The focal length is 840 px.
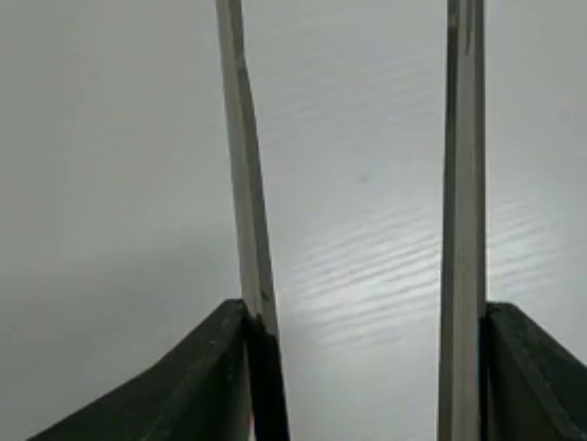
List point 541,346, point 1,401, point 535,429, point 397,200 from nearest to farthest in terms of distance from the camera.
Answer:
1. point 535,429
2. point 541,346
3. point 1,401
4. point 397,200

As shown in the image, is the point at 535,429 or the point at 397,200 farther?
the point at 397,200

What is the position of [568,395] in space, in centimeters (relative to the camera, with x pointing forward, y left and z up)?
(9.6, -3.3, -2.1)

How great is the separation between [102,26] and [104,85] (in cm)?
2.4

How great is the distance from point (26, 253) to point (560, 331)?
21.2 centimetres

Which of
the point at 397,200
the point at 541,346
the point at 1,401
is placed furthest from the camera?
the point at 397,200

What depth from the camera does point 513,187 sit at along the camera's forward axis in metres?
0.342

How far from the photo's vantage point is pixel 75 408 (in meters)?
0.317

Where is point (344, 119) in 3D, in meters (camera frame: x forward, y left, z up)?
(0.340, -0.021, 0.041)

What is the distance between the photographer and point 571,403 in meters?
0.094

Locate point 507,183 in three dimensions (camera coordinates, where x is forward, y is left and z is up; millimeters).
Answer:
(342, -90, 16)

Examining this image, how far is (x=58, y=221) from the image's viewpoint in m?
0.325

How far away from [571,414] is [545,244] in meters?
0.262

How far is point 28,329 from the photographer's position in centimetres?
31.9

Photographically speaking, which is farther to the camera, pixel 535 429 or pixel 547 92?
pixel 547 92

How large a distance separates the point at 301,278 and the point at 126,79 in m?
0.104

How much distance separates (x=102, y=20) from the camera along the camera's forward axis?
0.336m

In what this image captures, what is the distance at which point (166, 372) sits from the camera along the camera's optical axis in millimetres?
111

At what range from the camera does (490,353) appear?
0.131 meters

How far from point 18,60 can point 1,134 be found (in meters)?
0.030

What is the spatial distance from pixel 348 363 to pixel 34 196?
0.135m

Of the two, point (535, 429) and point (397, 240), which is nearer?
point (535, 429)

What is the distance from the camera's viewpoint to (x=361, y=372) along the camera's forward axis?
1.073 ft
